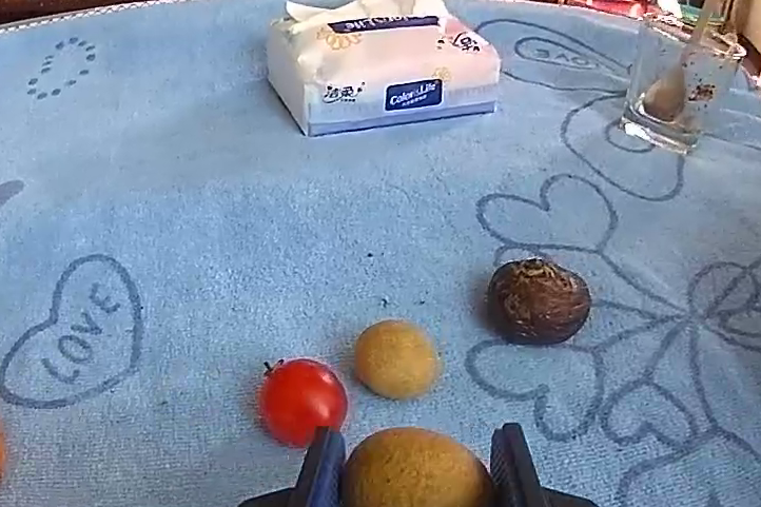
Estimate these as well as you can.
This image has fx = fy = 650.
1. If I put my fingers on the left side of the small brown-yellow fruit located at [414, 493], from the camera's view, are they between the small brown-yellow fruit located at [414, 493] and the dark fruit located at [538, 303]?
No
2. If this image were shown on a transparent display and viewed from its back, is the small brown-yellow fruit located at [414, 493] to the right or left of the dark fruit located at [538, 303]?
Right
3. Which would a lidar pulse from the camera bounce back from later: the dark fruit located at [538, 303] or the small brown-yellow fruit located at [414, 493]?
The dark fruit
